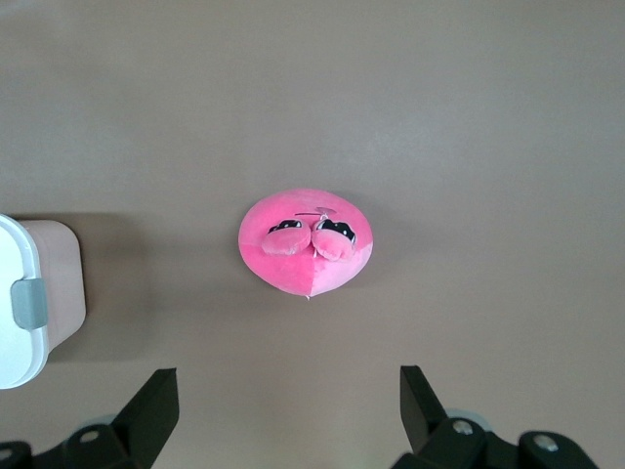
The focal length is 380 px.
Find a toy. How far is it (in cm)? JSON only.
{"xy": [305, 238], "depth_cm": 43.3}
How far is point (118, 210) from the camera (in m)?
0.621
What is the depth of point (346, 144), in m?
0.599
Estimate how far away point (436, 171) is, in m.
0.602
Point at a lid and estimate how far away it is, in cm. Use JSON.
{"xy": [22, 288], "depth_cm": 48.1}
